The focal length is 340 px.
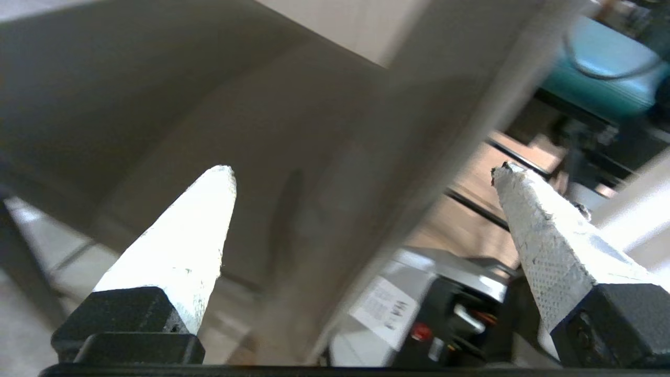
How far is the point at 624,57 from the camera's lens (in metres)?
0.723

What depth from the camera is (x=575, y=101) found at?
649mm

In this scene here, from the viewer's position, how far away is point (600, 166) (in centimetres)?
70.5

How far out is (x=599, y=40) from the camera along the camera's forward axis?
2.519ft

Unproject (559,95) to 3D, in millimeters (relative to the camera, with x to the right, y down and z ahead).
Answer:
(440, -191, 660)

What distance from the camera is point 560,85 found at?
64.6 cm

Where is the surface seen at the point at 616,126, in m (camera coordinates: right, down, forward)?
(0.542, -0.128, 0.647)

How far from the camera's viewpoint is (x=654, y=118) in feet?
2.004

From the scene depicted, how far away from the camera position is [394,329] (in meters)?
0.604

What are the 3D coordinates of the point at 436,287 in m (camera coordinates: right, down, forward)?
(0.196, 0.183, 0.660)

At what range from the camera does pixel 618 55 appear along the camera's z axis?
72.7cm

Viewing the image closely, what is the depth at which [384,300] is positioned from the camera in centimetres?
63.1
